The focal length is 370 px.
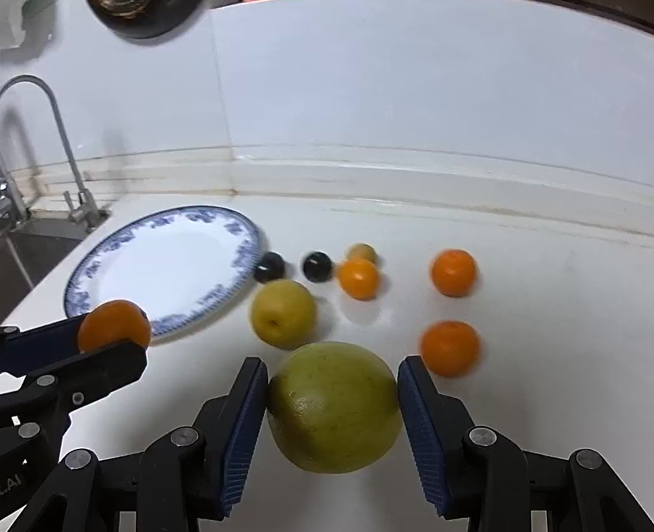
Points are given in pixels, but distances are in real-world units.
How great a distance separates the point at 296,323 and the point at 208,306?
0.089m

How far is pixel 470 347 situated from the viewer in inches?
8.88

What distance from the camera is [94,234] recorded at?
1.467ft

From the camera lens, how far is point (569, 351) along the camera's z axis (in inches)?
9.54

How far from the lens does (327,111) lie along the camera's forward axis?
0.406 m

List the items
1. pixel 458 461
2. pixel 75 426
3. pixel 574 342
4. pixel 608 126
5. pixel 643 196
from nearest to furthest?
pixel 458 461
pixel 75 426
pixel 574 342
pixel 608 126
pixel 643 196

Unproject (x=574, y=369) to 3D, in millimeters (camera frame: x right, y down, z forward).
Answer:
(186, 78, 229)

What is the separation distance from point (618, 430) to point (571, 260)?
0.198 meters

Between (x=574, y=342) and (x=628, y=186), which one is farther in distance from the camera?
(x=628, y=186)

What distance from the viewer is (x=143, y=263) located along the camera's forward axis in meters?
0.372

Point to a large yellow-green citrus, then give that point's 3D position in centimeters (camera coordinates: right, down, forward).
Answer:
(332, 406), at (0.2, 4.2, 10.6)

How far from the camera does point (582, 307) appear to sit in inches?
10.87

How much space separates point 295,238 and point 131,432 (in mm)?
250

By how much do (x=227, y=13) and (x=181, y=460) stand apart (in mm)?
448

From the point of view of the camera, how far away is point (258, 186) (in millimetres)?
476

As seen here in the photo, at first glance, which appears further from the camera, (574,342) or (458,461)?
(574,342)

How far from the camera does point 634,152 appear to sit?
0.316 m

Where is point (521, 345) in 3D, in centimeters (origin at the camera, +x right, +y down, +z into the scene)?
(14.9, 6.1, 25.5)
